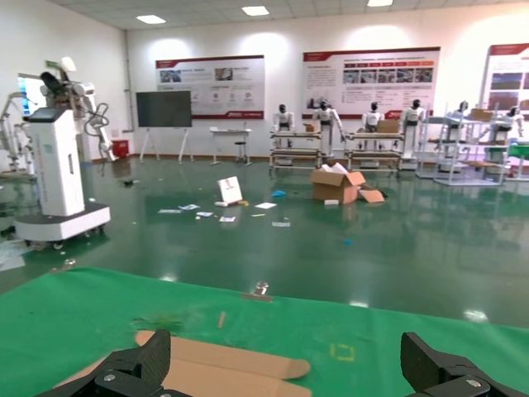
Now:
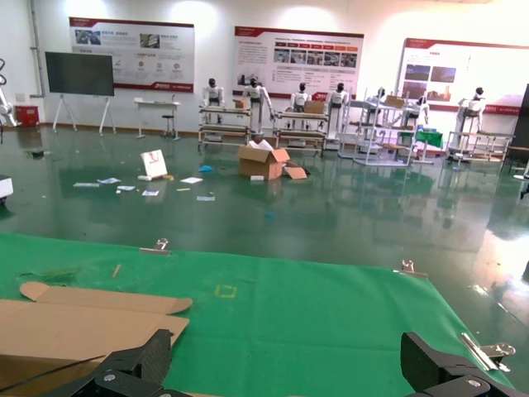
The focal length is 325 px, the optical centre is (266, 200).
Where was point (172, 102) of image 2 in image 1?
[244, 130]
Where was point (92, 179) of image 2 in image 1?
[175, 206]
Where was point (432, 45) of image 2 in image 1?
[524, 49]
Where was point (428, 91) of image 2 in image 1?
[521, 100]
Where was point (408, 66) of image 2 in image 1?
[495, 75]
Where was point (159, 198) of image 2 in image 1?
[235, 224]
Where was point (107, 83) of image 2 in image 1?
[186, 116]
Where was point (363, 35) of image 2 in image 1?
[439, 48]
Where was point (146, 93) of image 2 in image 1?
[220, 122]
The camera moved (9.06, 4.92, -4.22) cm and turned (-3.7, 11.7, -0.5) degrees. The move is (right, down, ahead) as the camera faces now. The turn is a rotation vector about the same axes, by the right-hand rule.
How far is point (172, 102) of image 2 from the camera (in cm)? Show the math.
Same point in image 1: (244, 130)
Lens distortion: small
Without the rotation = (244, 130) rotated by (3.7, -11.7, 0.5) degrees = (175, 104)
Parallax in x = 175 − 172 = 3 px, too small to triangulate
Estimated depth ≈ 720.7 cm
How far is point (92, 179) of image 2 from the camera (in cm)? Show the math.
Same point in image 1: (175, 206)
Lens distortion: small
Without the rotation = (175, 206) rotated by (3.7, -11.7, 0.5) degrees = (98, 183)
Parallax in x = 98 − 92 = 6 px, too small to triangulate
Estimated depth ≈ 390.9 cm
